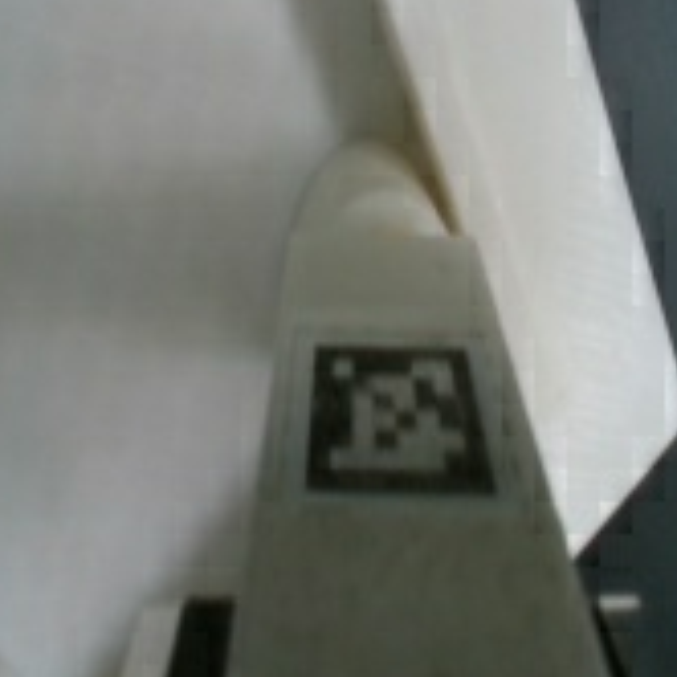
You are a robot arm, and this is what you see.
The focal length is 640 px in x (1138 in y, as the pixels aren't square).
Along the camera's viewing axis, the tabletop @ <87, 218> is 5.2 inches out.
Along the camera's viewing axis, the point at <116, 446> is 5.6 inches out.
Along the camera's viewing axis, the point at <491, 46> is 4.2 inches out.
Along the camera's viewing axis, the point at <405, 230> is 4.3 inches out.
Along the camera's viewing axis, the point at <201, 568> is 5.9 inches out.
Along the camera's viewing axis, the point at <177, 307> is 5.4 inches out.
